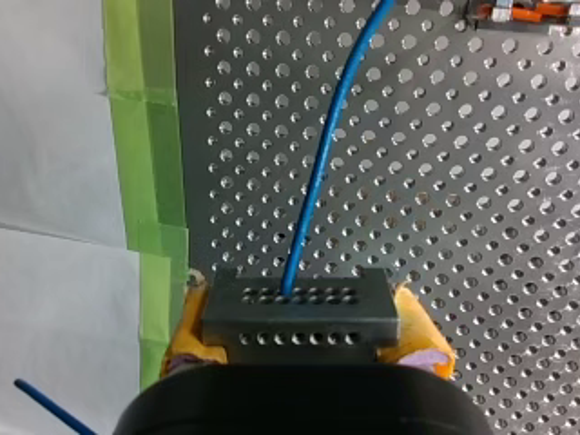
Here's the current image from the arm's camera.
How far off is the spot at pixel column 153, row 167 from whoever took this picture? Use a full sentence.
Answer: The distance between the camera and the spot at pixel column 153, row 167 comes out to 40.4cm.
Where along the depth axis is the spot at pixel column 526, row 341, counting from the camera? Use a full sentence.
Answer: The camera is separated from the spot at pixel column 526, row 341 by 39.9cm.
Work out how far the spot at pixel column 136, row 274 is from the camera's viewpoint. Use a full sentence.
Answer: The spot at pixel column 136, row 274 appears at a camera distance of 44.0cm.
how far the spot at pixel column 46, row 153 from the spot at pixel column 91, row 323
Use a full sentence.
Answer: The vector from the spot at pixel column 46, row 153 to the spot at pixel column 91, row 323 has a length of 15.0cm.
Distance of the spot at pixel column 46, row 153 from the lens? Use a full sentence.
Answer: The depth of the spot at pixel column 46, row 153 is 41.7cm.
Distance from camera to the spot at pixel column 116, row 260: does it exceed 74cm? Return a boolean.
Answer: false
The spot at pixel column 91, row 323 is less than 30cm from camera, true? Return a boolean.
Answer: false
